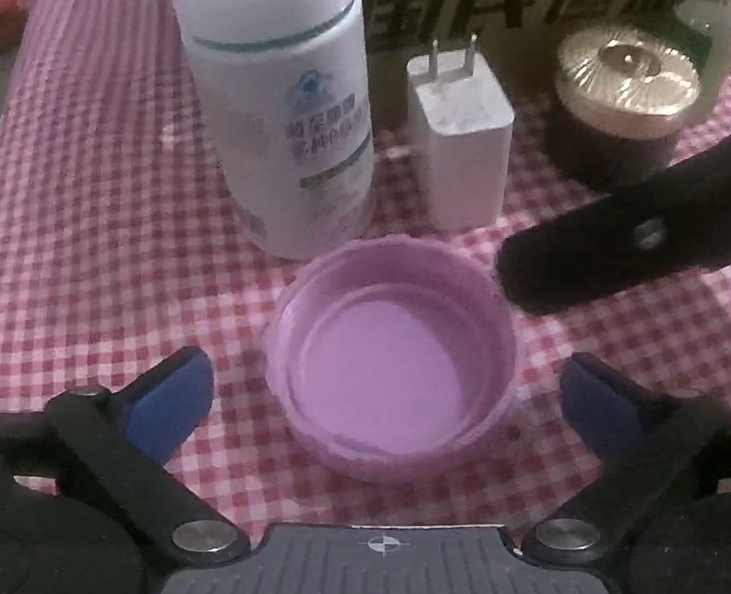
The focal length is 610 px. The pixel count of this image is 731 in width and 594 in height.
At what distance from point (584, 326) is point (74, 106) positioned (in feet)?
0.82

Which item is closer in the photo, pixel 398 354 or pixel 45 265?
pixel 398 354

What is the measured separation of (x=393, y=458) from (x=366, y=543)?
81 mm

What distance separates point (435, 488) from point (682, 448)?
0.311 ft

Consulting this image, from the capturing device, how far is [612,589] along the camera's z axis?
0.186ft

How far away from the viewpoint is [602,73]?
0.20 m

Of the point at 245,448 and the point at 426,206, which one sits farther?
the point at 426,206

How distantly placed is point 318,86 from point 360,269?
56 millimetres

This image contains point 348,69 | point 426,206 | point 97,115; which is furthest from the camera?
point 97,115

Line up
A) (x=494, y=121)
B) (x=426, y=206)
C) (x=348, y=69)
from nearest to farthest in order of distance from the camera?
(x=348, y=69), (x=494, y=121), (x=426, y=206)

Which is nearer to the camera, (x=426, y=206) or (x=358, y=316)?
(x=358, y=316)

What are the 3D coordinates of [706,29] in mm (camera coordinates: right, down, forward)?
(136, -103, 200)

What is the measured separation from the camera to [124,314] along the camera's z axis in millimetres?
206

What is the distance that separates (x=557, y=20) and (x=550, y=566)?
0.713 feet

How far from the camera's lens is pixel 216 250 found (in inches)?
8.56

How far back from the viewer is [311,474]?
0.559 feet

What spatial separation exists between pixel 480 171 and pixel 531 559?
0.488 feet

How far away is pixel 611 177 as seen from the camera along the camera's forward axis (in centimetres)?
21.7

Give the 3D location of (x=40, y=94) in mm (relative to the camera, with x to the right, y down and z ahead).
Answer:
(-172, -101, 278)

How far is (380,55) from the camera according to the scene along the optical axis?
0.702ft

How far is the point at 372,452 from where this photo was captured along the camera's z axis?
0.15 meters

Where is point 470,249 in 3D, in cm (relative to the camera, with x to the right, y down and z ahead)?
(3.7, -1.6, 21.2)

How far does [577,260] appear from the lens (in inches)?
6.53
